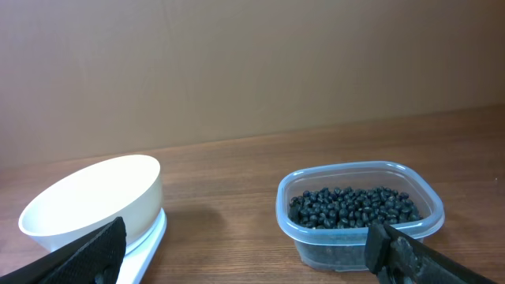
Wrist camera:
**Question:** Tell me the sideways distance I'd have to cover to line up with the scale @ <140, 249>. Round it.
**Answer:** Left: 14 cm

**Question:** Tell me the sideways distance I'd have to cover to line up with the bowl @ <109, 190>. Round it.
**Answer:** Left: 23 cm

**Question:** Tool tip moves 7 cm along its heading. Still short of the scale @ <140, 249> afterwards?
**Answer:** Yes

